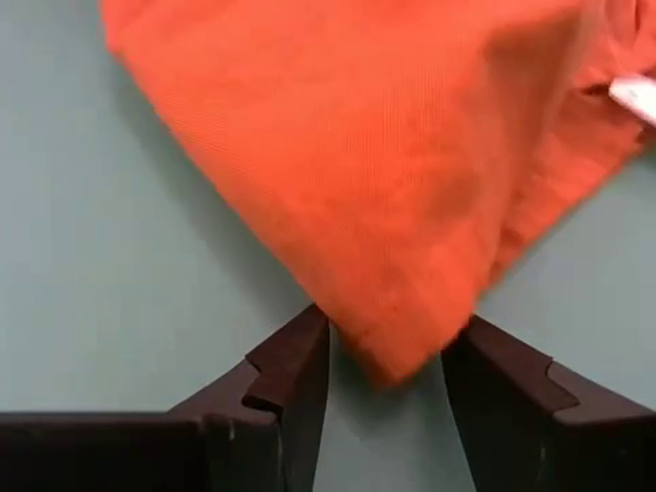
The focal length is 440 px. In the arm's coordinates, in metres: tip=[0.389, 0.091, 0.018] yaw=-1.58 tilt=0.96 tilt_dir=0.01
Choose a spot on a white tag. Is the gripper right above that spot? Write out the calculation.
White tag: pixel (652, 100)
Going straight down, the gripper lands at: (385, 323)
Error right in the image: about 0.077 m
Error up in the image: about 0.058 m
Image right, in the arm's axes = (cos(yaw), sin(yaw)) = (cos(-1.58), sin(-1.58)) = (-0.009, -1.000)
Image up, in the arm's axes = (-sin(yaw), cos(yaw)) = (1.000, -0.009)
Move = error right * image right + error up * image up = 0.077 * (-0.009, -1.000) + 0.058 * (1.000, -0.009) = (0.057, -0.078) m
Target = tip + move = (0.389, 0.091) + (0.057, -0.078) = (0.446, 0.013) m
Distance to move = sqrt(0.057^2 + (-0.078)^2) = 0.097 m
Lined up (within 0.02 m)? 0.097 >= 0.02, so no
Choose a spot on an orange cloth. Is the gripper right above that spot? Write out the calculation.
Orange cloth: pixel (399, 127)
Going straight down, the gripper lands at: (385, 323)
Error right in the image: about 0.003 m
Error up in the image: about 0.030 m
Image right, in the arm's axes = (cos(yaw), sin(yaw)) = (cos(-1.58), sin(-1.58)) = (-0.009, -1.000)
Image up, in the arm's axes = (-sin(yaw), cos(yaw)) = (1.000, -0.009)
Move = error right * image right + error up * image up = 0.003 * (-0.009, -1.000) + 0.030 * (1.000, -0.009) = (0.030, -0.003) m
Target = tip + move = (0.389, 0.091) + (0.030, -0.003) = (0.419, 0.088) m
Distance to move = sqrt(0.030^2 + (-0.003)^2) = 0.030 m
Lined up (within 0.02 m)? 0.030 >= 0.02, so no
